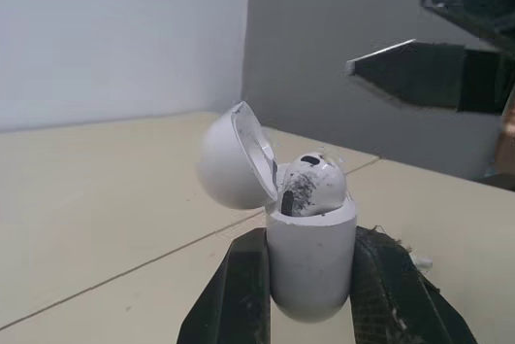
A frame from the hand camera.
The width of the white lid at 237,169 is 1.7 cm.
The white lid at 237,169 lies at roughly 7.5 cm from the camera.
